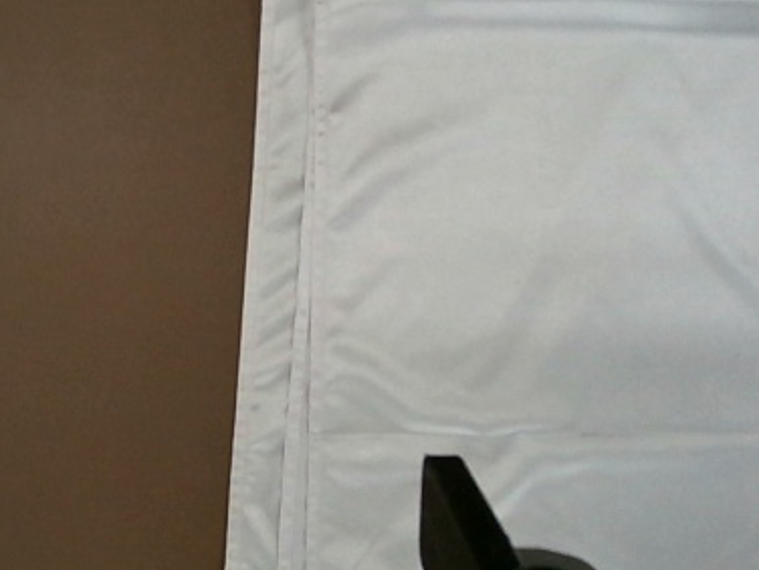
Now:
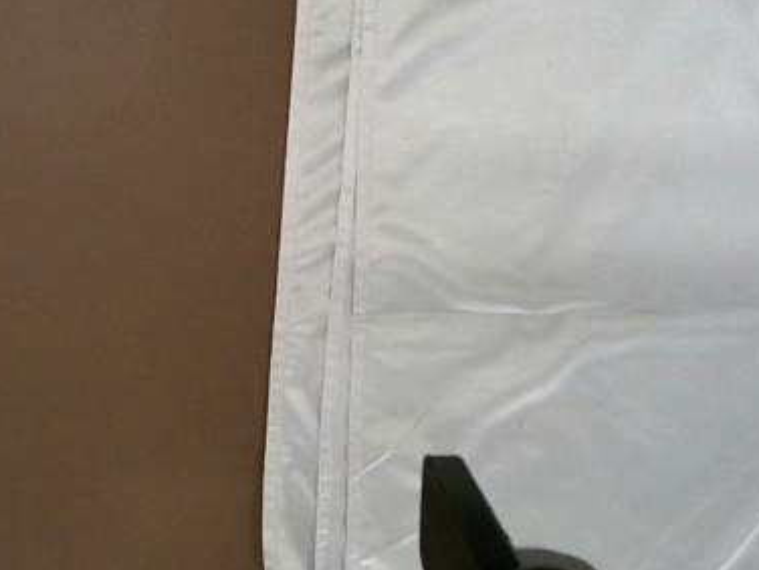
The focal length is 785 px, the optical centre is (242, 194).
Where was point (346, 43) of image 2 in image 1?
[300, 176]
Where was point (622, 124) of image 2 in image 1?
[561, 253]
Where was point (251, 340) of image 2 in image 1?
[211, 457]
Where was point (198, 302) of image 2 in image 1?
[162, 419]
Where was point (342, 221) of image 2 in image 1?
[297, 342]
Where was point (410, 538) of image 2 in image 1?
out of view
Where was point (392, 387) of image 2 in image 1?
[348, 506]
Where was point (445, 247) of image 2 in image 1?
[396, 369]
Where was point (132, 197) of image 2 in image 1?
[101, 317]
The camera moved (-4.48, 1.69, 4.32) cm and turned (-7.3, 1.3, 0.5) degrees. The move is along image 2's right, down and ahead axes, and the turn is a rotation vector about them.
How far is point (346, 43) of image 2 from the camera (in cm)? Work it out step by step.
Same point in image 1: (300, 176)
Lens distortion: small
With the camera's turn undone = (300, 176) rotated by (7.3, -1.3, -0.5) degrees = (282, 75)
Disparity in x = 282 - 346 = -64 px
Pixels from centre = 282 - 242 = 40 px
Depth = (focal length * move right - pixels from centre * move ahead) / disparity = (785 * (-4.48) - 40 * 4.32) / (-64) = (-3516.8 - 172.8) / (-64) = -3689.6 / (-64) = 57.6 cm
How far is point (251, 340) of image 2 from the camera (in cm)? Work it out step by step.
Same point in image 1: (211, 457)
Lens distortion: small
With the camera's turn undone = (211, 457) rotated by (7.3, -1.3, -0.5) degrees = (196, 350)
Disparity in x = 196 - 251 = -55 px
Pixels from centre = 196 - 242 = -46 px
Depth = (focal length * move right - pixels from centre * move ahead) / disparity = (785 * (-4.48) - (-46) * 4.32) / (-55) = (-3516.8 - (-198.72)) / (-55) = -3318.08 / (-55) = 60.3 cm
